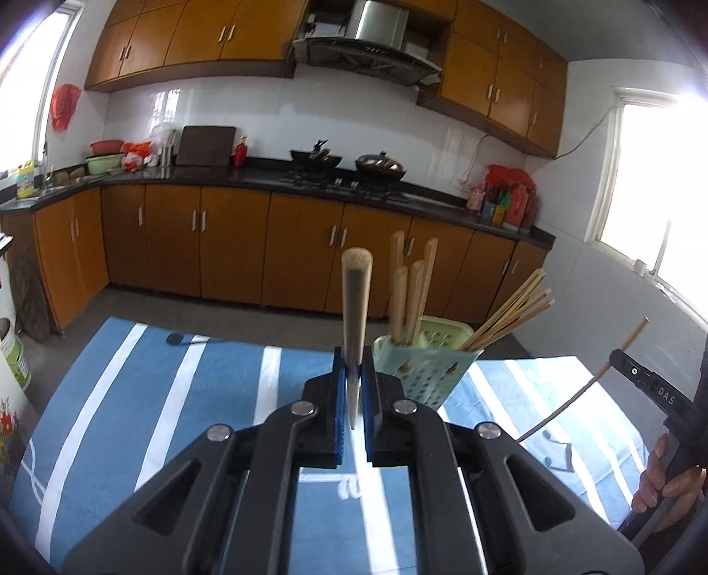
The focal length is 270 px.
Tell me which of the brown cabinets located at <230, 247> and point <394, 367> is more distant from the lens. brown cabinets located at <230, 247>
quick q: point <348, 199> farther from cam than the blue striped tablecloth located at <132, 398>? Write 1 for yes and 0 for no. 1
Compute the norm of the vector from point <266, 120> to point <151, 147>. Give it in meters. 0.89
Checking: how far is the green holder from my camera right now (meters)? 0.32
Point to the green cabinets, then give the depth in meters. no green cabinets visible
